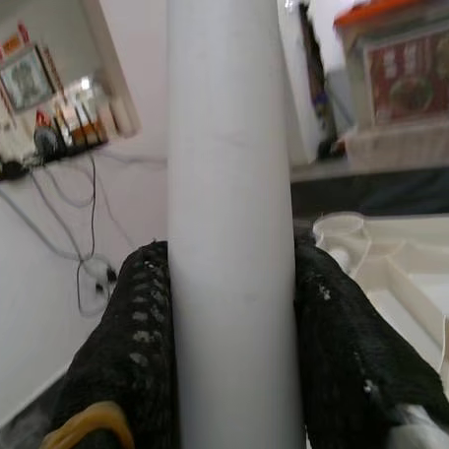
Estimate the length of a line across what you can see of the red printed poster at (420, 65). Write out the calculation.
Real size ≈ 17.0 cm
Opposite edges: (417, 35), (427, 118)
Apparent size = √((427 − 417)² + (118 − 35)²) = 84 px
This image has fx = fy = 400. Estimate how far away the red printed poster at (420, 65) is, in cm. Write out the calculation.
Depth = focal length × real size / apparent size = 400 × 17.0 / 84 = 81.0 cm
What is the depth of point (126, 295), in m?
0.072
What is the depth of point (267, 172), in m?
0.080
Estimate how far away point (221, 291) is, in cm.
7.5
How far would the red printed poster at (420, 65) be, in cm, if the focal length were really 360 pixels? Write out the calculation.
Depth = focal length × real size / apparent size = 360 × 17.0 / 84 = 72.9 cm
